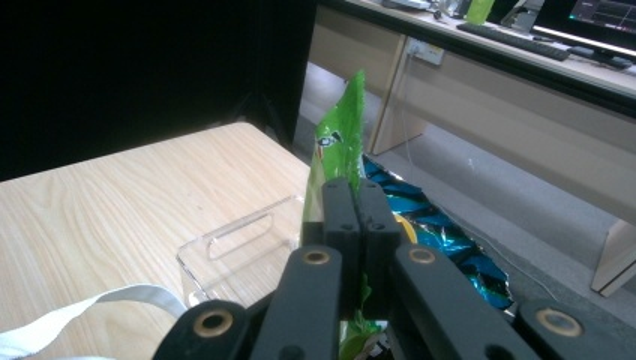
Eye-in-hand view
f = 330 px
please estimate depth for the surface at (261, 276)
A) 830 mm
B) 384 mm
C) 82 mm
D) 178 mm
B) 384 mm

how far the surface at (255, 104) from the surface at (560, 285)
A) 3165 mm
B) 1522 mm
C) 13678 mm
D) 6579 mm
B) 1522 mm

I'm trying to figure out if the surface at (461, 141) or the surface at (266, 245) is closer to the camera. Which?
A) the surface at (461, 141)
B) the surface at (266, 245)
B) the surface at (266, 245)

Let me know the depth of the surface at (255, 104).
A) 895 mm
B) 1544 mm
B) 1544 mm

